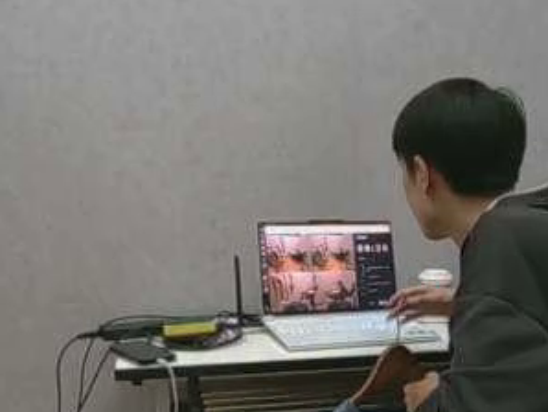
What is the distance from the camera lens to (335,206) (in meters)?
1.964

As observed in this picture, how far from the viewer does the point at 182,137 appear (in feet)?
6.224

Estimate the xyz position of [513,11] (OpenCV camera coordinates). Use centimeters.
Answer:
(67.3, -54.1, 203.1)

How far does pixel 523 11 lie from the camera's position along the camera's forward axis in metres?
2.035

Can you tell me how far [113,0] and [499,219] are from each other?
124.3cm

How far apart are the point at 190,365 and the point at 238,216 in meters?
0.610

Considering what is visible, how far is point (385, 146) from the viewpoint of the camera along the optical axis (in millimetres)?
1931

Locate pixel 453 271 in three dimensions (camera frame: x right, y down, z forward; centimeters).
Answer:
(51.3, 18.5, 202.0)

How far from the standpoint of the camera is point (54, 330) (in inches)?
72.89

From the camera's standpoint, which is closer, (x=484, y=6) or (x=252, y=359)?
(x=252, y=359)

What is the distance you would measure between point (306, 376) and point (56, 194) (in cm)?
80.1

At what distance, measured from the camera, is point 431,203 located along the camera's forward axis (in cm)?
111.5

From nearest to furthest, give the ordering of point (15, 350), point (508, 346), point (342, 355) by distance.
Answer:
point (508, 346) → point (342, 355) → point (15, 350)

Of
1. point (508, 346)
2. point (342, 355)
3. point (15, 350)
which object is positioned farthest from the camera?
point (15, 350)

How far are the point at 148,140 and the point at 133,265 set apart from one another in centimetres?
32.0

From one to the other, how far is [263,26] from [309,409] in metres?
1.000

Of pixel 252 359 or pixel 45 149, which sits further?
pixel 45 149

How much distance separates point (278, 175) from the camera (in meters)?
1.937

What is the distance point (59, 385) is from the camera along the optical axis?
1.854m

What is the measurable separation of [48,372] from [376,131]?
3.492 feet

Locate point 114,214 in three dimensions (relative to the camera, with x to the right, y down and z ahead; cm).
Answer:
(-39.8, 2.5, 187.3)

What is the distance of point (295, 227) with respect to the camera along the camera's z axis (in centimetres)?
176.5

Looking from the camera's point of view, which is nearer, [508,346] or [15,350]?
[508,346]
